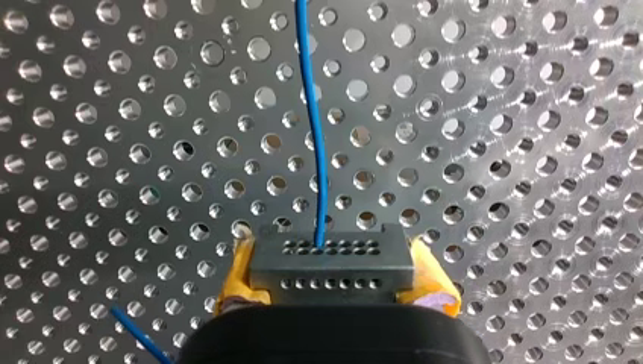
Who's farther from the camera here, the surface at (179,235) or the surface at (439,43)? surface at (179,235)
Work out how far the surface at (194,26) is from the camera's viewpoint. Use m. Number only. 0.189
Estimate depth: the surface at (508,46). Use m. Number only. 0.187
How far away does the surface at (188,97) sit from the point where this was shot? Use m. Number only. 0.198
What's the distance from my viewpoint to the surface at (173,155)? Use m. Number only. 0.207
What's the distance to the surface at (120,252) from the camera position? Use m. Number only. 0.224
